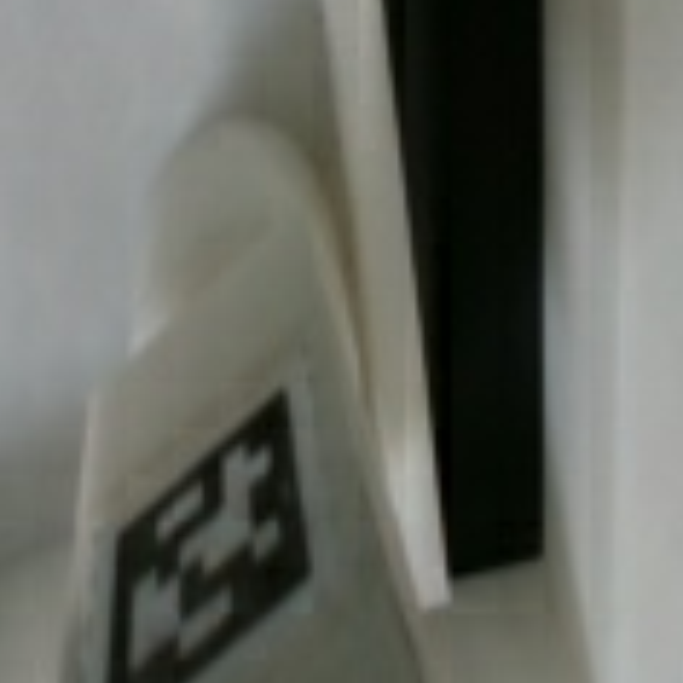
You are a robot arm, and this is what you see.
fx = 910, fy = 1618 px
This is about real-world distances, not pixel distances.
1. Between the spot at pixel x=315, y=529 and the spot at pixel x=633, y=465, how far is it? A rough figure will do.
~7 cm.
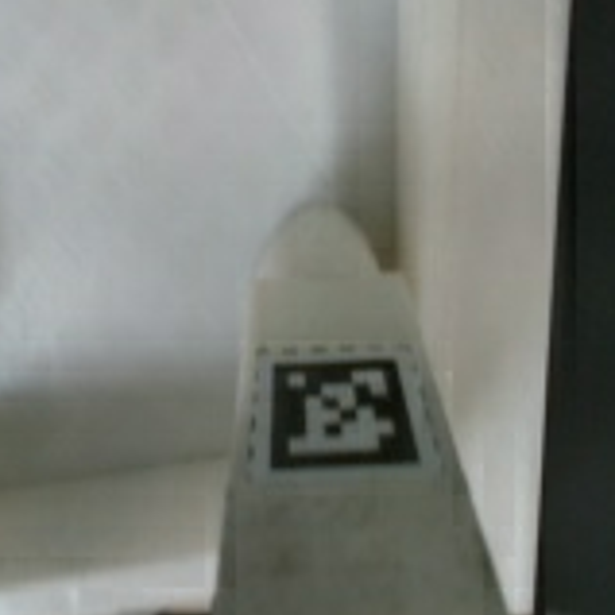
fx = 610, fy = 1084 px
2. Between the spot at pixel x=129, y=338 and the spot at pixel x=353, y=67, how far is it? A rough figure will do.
~7 cm.
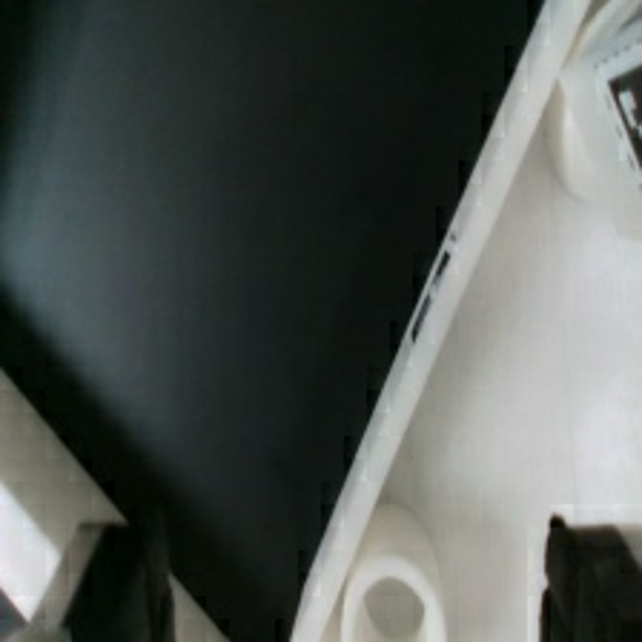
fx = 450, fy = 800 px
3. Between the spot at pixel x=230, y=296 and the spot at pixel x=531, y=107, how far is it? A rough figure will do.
~11 cm.
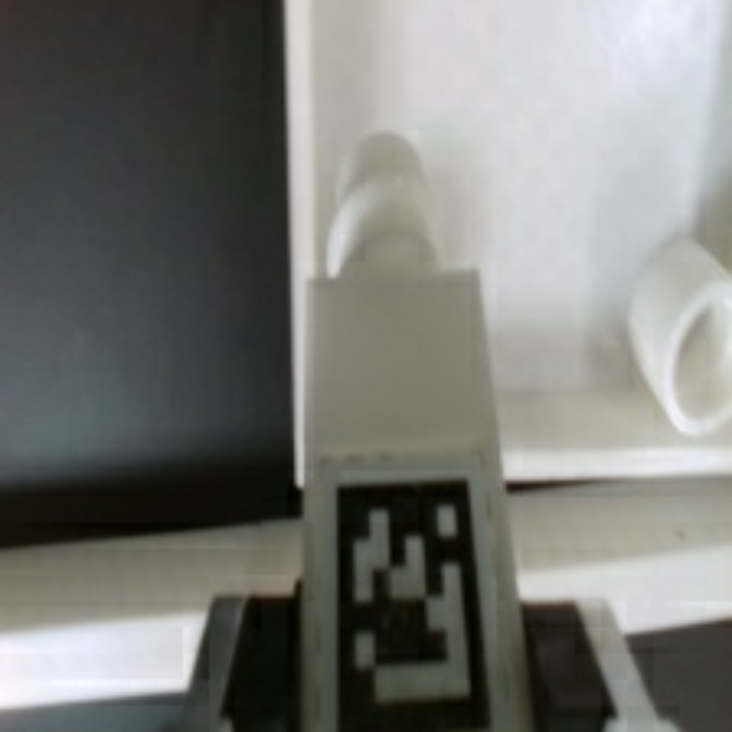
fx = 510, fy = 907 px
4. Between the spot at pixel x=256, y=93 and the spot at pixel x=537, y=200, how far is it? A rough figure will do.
~10 cm.
